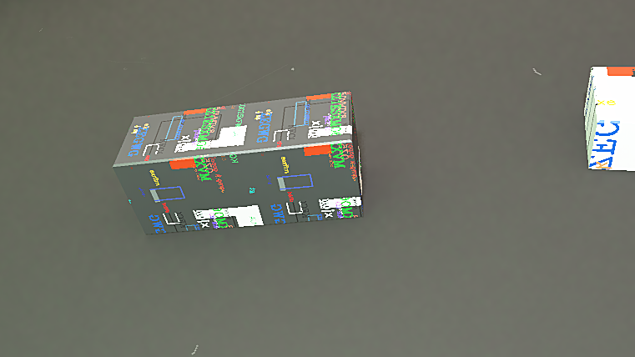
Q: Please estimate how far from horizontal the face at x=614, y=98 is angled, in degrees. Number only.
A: 0
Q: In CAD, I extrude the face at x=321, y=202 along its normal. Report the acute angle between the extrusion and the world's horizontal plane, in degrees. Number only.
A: 0
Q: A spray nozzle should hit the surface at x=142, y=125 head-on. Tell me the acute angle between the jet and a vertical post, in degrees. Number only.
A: 0
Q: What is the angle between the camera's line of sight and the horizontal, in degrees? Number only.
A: 41
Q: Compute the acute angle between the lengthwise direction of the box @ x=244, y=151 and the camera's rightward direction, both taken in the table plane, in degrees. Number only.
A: 2
